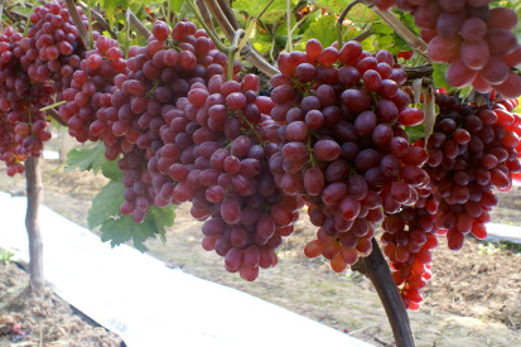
To pick up the grape bunch located at 346,143, how wide is it across, in centimetres? Tell me briefly.

Around 15.5 cm across.

distance camera the grape bunch located at 346,143
(in centimetres) Tell me briefly.

67.5 cm or so.

